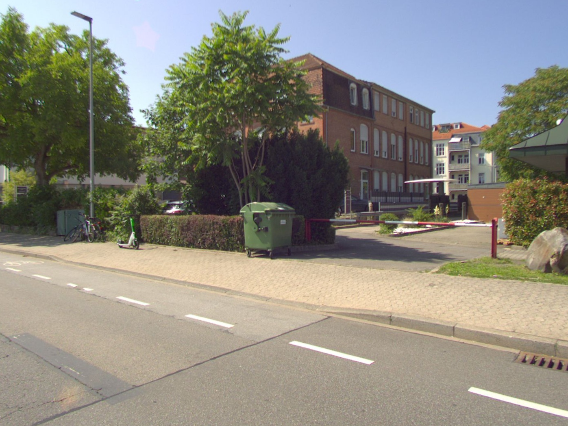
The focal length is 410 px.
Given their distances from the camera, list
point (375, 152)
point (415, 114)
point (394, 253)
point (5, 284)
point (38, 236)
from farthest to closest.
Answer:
point (415, 114) → point (375, 152) → point (38, 236) → point (394, 253) → point (5, 284)

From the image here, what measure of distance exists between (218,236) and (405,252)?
6.20 meters

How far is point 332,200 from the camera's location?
1425 cm

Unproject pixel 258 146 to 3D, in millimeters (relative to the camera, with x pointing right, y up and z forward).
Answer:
(-931, 2343, 14690)

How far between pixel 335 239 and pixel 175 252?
5736 mm

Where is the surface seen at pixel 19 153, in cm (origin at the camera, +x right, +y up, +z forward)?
(-1354, 297, 2019)

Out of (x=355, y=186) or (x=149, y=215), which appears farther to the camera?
(x=149, y=215)

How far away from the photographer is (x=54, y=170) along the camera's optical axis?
24.1 meters

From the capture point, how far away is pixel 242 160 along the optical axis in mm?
15060

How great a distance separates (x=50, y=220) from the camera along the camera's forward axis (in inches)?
778

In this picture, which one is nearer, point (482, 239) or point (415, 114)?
point (482, 239)

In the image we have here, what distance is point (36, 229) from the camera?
2096 centimetres

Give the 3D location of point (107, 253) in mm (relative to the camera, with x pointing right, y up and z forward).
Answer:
(-5853, -1317, 13265)

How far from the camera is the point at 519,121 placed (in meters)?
41.2

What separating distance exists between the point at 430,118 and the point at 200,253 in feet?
158

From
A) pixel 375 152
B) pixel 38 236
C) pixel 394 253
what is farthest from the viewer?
pixel 375 152

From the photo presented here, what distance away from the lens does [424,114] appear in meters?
51.7

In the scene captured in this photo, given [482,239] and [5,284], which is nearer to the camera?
[5,284]

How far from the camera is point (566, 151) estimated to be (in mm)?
13303

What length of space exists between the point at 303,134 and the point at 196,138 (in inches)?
137

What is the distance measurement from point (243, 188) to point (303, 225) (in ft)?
8.72

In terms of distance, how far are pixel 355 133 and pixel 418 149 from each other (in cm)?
1571

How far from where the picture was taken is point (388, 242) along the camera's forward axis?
16.8 metres
